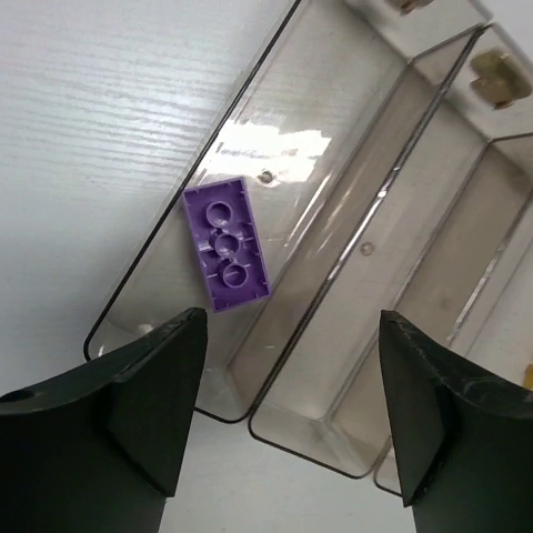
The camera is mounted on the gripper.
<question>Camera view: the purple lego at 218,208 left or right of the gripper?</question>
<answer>Left</answer>
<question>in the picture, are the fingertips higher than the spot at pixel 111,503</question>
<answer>Yes</answer>
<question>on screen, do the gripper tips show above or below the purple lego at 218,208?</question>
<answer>Below</answer>
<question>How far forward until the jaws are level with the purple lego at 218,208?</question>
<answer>0.080 metres</answer>
